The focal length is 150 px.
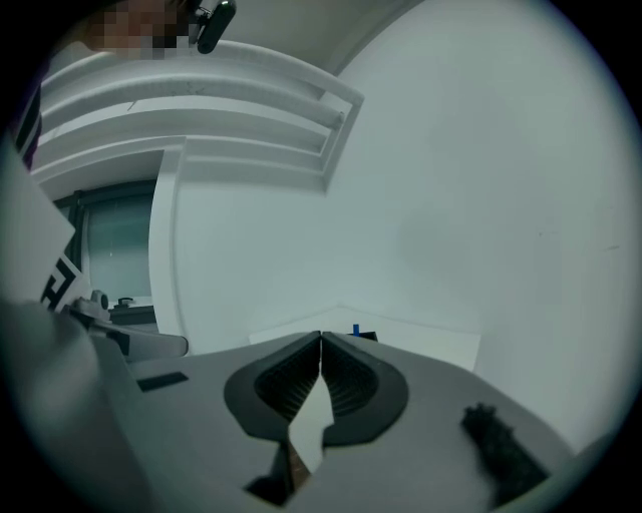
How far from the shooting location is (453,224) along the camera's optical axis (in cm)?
43.3

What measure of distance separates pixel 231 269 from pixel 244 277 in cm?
7.9

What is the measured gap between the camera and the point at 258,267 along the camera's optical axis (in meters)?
0.781

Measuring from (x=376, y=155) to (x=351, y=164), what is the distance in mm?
187

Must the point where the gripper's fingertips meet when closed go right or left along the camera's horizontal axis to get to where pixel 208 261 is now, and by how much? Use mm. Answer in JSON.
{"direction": "left", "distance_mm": 562}

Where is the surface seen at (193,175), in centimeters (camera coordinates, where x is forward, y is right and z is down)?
(62.5, -71.1, -44.0)

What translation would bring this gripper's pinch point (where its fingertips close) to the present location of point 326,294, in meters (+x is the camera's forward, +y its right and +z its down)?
(0.879, 0.034, 0.203)

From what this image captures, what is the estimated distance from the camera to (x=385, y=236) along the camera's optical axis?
0.689 metres

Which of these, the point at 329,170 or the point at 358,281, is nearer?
the point at 358,281

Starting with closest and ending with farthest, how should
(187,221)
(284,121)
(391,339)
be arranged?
(391,339) → (187,221) → (284,121)

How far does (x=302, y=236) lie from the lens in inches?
37.03

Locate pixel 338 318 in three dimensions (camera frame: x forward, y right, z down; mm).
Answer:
(811, 91, 352)

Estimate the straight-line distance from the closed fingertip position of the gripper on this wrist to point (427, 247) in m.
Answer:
0.599

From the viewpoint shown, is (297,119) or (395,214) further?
(297,119)

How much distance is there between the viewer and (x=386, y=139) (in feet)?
1.991

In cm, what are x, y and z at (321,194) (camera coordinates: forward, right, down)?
(105.8, -0.6, -44.3)

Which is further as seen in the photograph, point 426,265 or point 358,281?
point 358,281

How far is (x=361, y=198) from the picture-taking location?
2.598ft

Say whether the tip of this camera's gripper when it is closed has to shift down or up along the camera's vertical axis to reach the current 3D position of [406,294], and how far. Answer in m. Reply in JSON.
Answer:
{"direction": "down", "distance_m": 0.119}

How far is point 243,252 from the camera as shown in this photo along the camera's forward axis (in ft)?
2.453

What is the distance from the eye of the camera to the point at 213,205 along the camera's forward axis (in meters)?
0.683

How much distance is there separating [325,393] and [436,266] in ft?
1.849

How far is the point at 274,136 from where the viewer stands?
0.903 meters

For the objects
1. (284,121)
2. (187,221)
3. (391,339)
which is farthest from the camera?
(284,121)

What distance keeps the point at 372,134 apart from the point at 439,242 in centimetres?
65.5

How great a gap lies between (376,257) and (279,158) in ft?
2.941

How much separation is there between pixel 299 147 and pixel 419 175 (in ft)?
2.963
